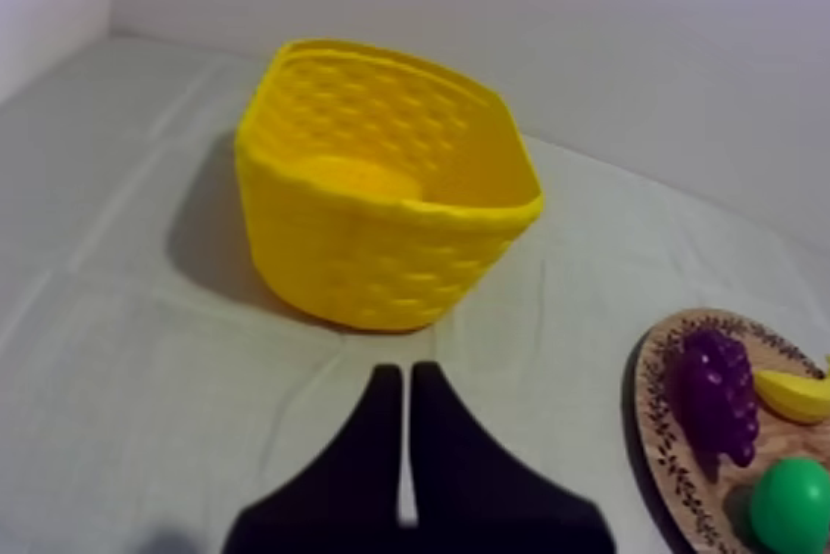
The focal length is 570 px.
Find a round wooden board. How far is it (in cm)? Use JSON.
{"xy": [705, 489], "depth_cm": 34.2}
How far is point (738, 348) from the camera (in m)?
0.40
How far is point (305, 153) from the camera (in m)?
0.51
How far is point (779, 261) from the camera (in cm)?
67.8
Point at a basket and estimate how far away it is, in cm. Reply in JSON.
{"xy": [324, 156], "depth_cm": 52.1}
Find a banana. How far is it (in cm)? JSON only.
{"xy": [805, 398], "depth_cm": 41.3}
